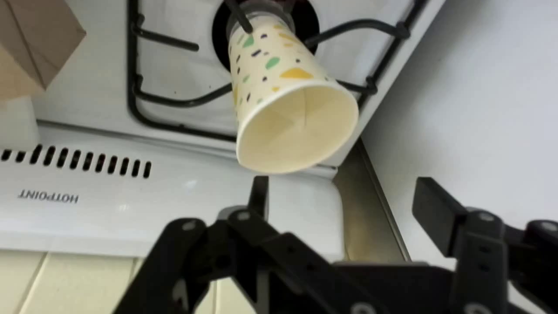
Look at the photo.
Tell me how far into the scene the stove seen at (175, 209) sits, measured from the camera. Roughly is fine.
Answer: Around 32 centimetres.
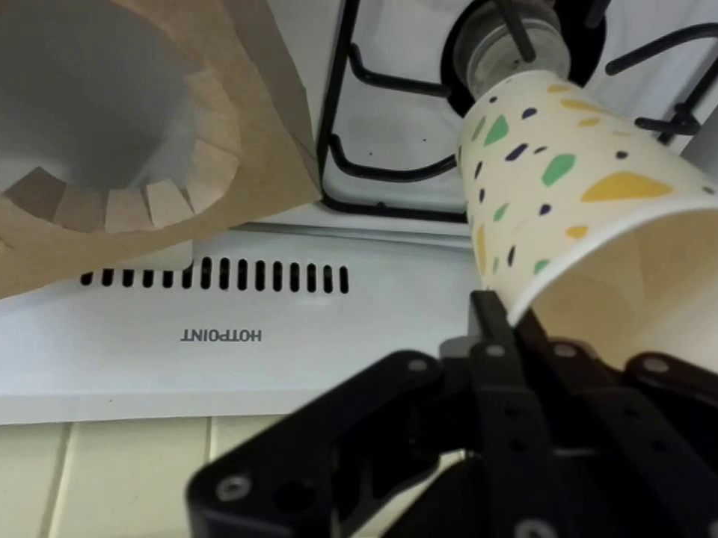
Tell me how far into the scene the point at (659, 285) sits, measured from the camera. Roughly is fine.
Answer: Around 20 centimetres.
